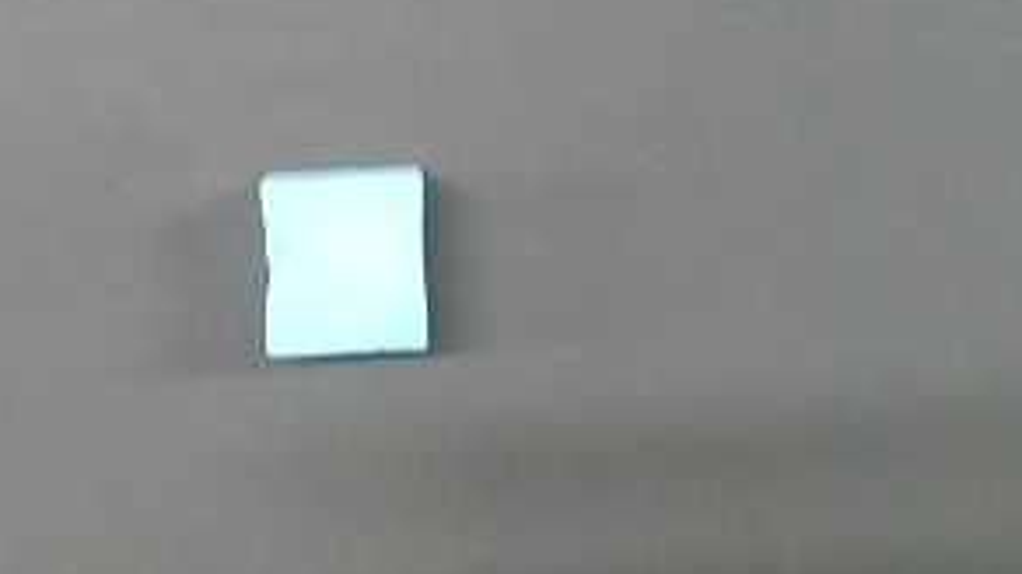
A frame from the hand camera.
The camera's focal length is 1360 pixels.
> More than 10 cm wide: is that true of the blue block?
No.
